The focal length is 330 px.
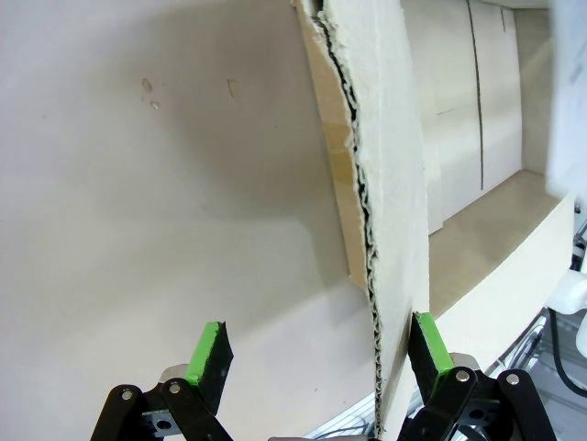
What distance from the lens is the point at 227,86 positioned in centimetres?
20.5

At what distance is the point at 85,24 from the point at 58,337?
0.724ft

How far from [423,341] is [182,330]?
0.195 metres

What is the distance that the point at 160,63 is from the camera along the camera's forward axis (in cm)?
17.8

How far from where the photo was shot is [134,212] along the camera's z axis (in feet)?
0.666

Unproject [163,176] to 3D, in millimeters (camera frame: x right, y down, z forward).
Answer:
(-91, -40, 206)

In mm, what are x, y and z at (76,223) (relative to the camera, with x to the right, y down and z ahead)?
(-148, -9, 185)

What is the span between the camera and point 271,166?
242mm

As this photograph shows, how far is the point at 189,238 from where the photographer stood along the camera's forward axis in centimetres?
22.9

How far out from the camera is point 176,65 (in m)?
0.184

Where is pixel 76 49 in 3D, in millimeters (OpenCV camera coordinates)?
(-138, -116, 147)

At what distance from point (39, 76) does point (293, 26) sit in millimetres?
178

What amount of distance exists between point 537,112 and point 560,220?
0.510 feet

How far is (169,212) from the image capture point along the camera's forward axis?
0.215 metres

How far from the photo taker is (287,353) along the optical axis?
31.3 centimetres

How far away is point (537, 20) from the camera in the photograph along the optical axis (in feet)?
0.950

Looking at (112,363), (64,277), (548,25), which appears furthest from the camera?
(548,25)

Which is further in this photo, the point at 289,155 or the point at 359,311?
the point at 359,311

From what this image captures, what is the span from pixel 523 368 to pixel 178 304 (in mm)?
1244

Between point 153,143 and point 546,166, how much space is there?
1.602 feet

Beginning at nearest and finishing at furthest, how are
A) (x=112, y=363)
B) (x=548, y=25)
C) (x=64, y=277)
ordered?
(x=64, y=277), (x=112, y=363), (x=548, y=25)

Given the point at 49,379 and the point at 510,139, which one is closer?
the point at 49,379
